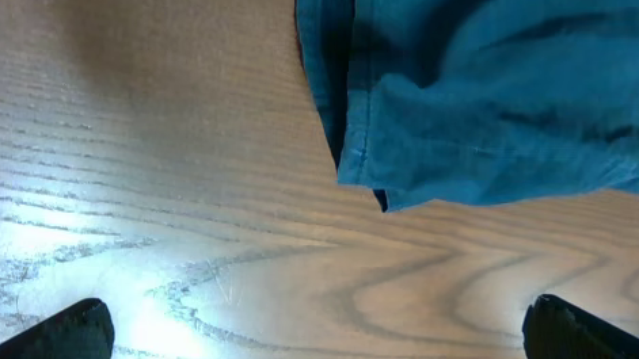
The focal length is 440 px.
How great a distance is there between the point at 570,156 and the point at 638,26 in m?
0.114

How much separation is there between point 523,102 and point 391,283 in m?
0.160

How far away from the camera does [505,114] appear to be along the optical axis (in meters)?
0.307

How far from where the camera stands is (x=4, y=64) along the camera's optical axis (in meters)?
0.193

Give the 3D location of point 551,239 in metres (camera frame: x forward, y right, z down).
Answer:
(0.379, 0.200, 0.051)

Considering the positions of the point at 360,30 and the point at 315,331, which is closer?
the point at 360,30

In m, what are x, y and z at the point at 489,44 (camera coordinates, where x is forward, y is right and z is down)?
(0.289, 0.113, -0.090)

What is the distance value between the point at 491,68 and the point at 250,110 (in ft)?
0.544

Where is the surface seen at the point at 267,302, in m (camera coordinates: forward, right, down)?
(0.279, -0.032, 0.077)

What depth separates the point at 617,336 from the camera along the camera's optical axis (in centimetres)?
7.2

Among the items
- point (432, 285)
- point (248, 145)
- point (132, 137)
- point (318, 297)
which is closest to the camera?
point (132, 137)

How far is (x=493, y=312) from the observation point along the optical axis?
0.371 m

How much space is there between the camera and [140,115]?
221 millimetres

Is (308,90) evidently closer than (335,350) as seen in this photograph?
Yes

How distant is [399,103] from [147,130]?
148mm

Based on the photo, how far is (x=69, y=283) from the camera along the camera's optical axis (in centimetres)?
22.8

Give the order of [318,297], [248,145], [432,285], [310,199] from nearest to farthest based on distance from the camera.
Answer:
1. [248,145]
2. [310,199]
3. [318,297]
4. [432,285]

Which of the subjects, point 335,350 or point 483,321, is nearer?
point 335,350

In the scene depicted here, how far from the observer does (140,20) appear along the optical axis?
0.691 ft

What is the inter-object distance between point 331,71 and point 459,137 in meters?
0.101

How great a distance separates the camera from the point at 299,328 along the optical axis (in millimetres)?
294

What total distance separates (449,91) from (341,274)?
0.460ft

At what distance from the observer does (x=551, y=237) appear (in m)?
0.379
